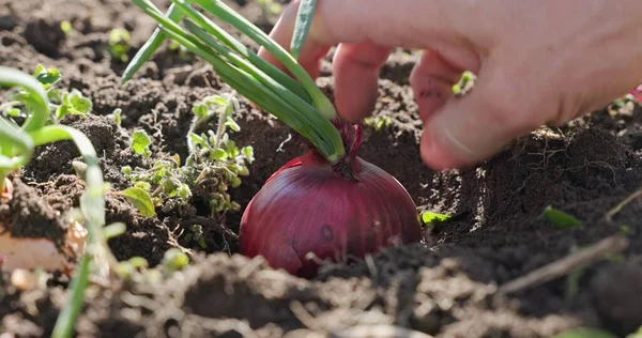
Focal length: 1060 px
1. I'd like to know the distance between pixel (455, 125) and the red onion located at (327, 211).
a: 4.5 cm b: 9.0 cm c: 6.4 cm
c
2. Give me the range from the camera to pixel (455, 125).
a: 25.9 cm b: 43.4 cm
b
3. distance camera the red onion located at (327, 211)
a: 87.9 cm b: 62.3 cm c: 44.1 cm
c
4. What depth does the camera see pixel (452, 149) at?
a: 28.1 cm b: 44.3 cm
b
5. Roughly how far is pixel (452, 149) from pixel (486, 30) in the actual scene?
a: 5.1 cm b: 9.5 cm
a
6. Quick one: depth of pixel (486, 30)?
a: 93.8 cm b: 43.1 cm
b
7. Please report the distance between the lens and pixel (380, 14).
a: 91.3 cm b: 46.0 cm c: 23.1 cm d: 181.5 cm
b
